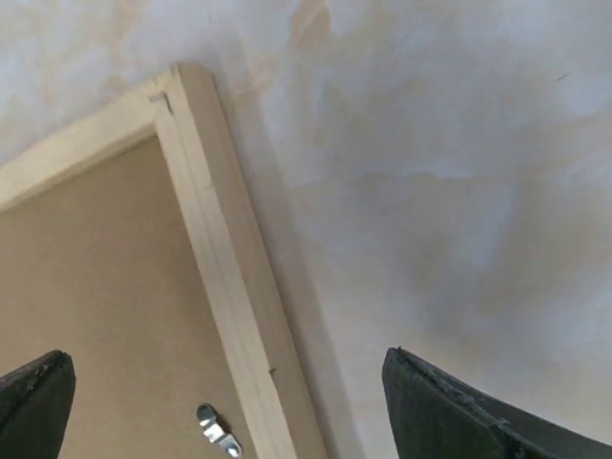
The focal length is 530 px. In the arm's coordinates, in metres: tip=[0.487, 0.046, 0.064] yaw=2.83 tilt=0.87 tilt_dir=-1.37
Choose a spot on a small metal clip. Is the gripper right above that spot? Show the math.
Small metal clip: at (217, 434)
Going straight down, the gripper lands at: (274, 337)
Offset right in the image ~ -0.026 m
Offset up in the image ~ -0.042 m
Image right, in the arm's axes = (cos(yaw), sin(yaw)) = (cos(2.83), sin(2.83)) = (-0.952, 0.307)
Image up, in the arm's axes = (-sin(yaw), cos(yaw)) = (-0.307, -0.952)
Move = offset right * image right + offset up * image up = -0.026 * (-0.952, 0.307) + (-0.042) * (-0.307, -0.952) = (0.038, 0.032) m
Goal = tip + move = (0.487, 0.046) + (0.038, 0.032) = (0.525, 0.078) m
Length of the move = sqrt(0.038**2 + 0.032**2) = 0.050 m
Lined up (within 0.02 m)? 0.050 >= 0.02, so no
